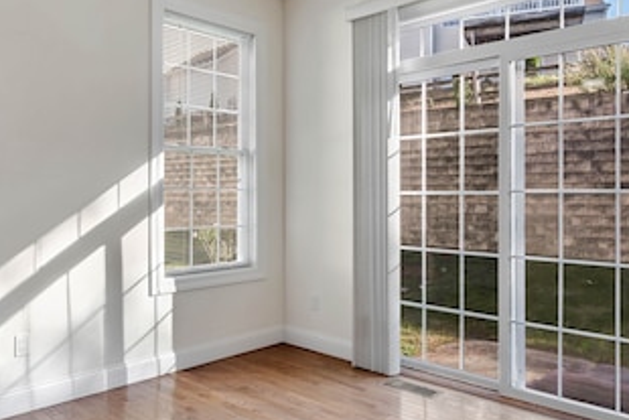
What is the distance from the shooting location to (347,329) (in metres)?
4.39

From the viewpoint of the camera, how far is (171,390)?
3.78 metres

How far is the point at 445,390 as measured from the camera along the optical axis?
3.72 meters

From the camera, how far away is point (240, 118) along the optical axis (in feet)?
15.2

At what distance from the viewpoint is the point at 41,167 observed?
11.3ft

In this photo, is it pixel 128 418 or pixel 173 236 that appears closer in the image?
pixel 128 418

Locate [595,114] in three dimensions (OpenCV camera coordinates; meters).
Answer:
(1.52, -0.52, 3.16)

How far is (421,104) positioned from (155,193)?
6.23 ft

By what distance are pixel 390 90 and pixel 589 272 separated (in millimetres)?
1682

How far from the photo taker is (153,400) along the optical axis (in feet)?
11.8

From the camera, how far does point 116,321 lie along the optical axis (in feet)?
12.6

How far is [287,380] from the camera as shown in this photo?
395cm

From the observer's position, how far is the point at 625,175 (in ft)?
10.1

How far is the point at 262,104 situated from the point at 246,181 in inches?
24.3

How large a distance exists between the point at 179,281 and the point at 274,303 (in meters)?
0.94

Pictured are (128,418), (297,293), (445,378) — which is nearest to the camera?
(128,418)

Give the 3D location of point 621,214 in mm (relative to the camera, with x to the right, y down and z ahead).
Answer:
(1615, 18, 3084)

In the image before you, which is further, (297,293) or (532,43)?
(297,293)

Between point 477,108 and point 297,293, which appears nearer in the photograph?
point 477,108

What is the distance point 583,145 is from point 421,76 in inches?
46.6

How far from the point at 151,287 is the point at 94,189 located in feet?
2.52

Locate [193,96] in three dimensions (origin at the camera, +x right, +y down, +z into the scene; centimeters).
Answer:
(-88, -83, 430)

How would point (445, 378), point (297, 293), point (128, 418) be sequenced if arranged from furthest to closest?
1. point (297, 293)
2. point (445, 378)
3. point (128, 418)
